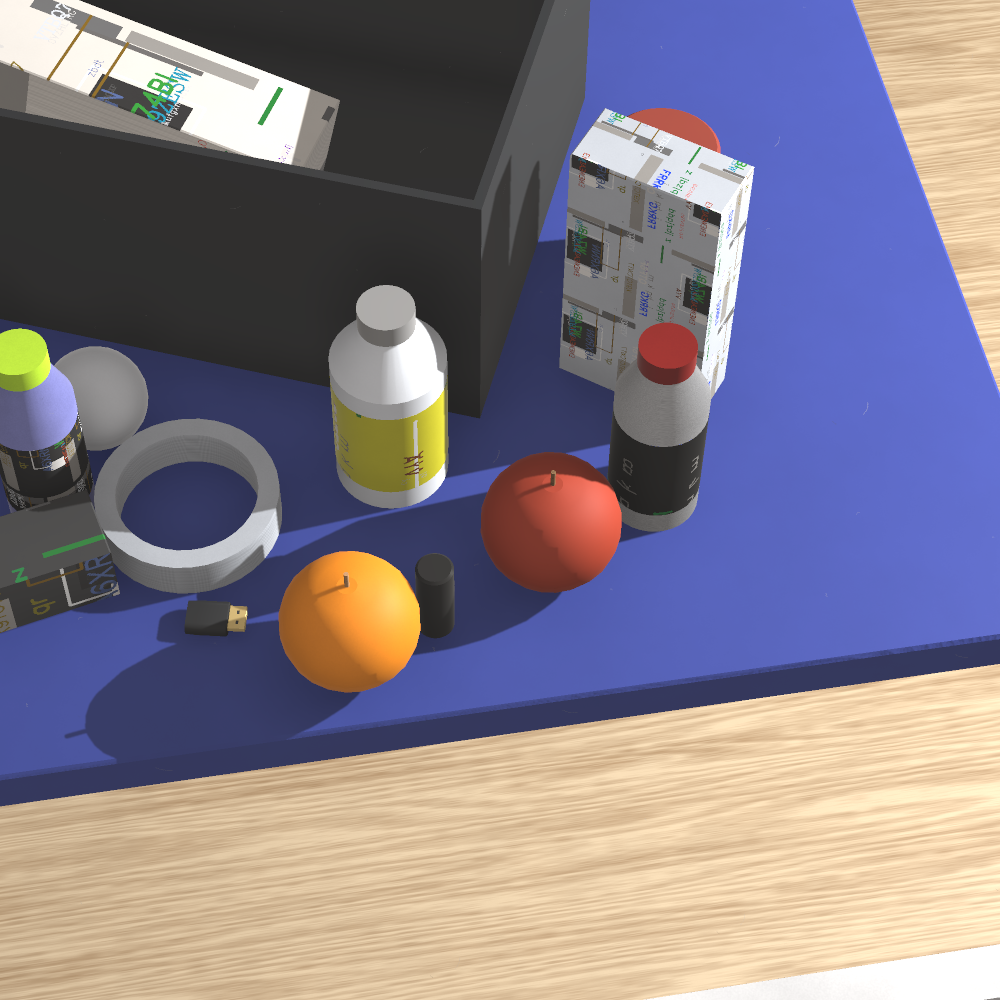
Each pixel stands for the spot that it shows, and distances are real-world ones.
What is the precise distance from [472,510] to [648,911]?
826 millimetres

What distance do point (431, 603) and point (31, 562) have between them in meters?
0.206

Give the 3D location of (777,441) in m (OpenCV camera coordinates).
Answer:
(0.154, -0.032, 1.302)

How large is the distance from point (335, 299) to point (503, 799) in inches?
35.38

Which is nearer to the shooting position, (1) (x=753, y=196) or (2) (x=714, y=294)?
(2) (x=714, y=294)

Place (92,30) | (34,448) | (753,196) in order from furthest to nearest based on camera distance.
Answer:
(753,196) > (92,30) > (34,448)

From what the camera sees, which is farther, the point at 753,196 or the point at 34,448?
the point at 753,196

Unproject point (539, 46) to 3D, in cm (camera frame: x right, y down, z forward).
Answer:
(2.1, -24.0, 124.2)

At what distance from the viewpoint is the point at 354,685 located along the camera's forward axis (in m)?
1.172

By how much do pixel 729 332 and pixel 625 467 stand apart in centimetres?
11.4

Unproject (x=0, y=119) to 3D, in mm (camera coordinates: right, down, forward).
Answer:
(-257, -196, 1208)

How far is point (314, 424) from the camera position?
130.5 cm

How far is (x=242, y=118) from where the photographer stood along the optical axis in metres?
1.288

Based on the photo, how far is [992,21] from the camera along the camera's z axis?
8.723ft

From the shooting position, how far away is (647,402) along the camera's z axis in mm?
1188

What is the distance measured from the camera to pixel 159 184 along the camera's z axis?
47.92 inches

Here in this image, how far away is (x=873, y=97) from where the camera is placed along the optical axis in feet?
4.790

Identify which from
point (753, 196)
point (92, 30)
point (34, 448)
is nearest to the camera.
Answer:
point (34, 448)

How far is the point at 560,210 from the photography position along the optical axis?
140.1 centimetres

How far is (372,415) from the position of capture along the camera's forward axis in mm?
1207

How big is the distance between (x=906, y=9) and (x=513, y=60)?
52.85 inches

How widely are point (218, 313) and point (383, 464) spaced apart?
136mm
